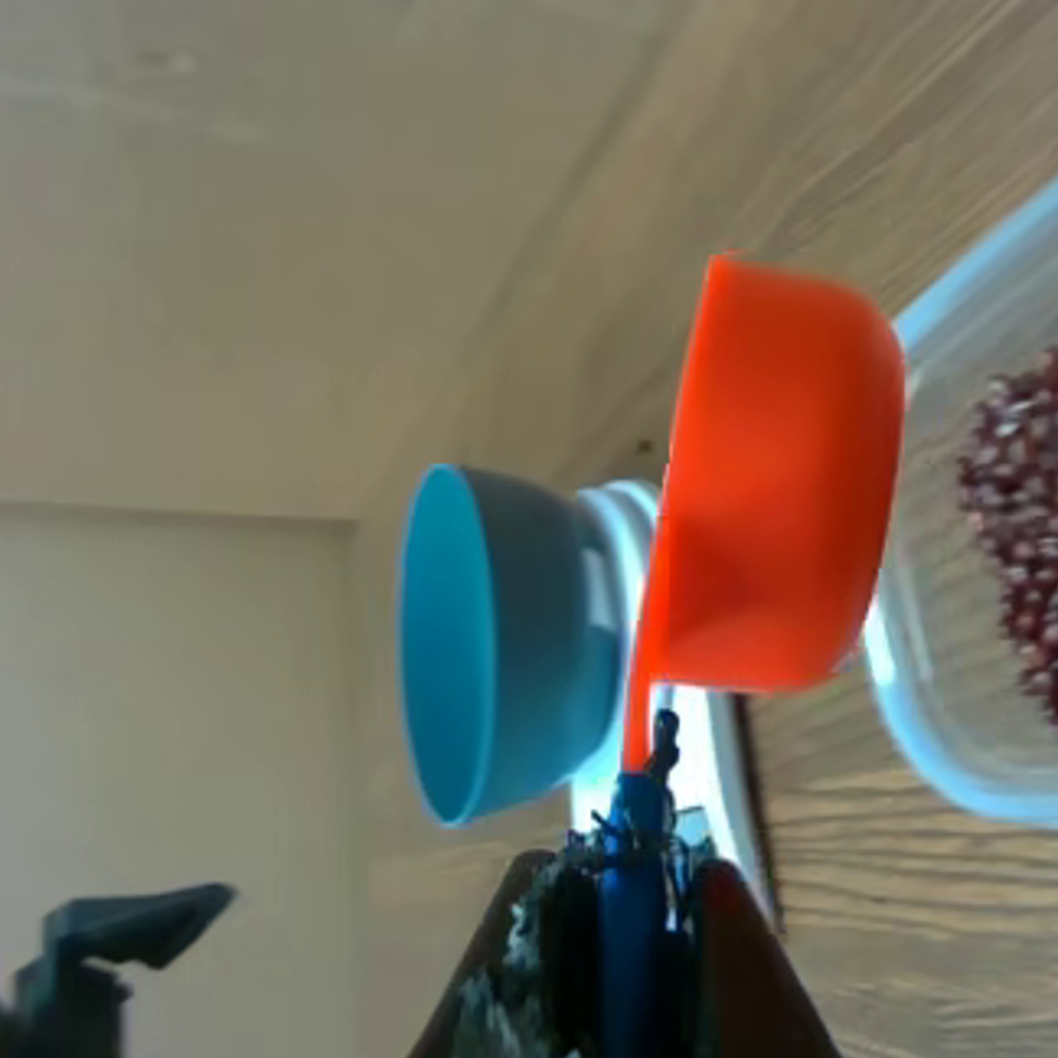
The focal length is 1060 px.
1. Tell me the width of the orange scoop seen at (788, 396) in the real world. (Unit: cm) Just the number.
3.0
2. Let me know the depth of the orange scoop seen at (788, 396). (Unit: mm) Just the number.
135
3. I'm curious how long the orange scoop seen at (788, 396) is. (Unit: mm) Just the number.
57
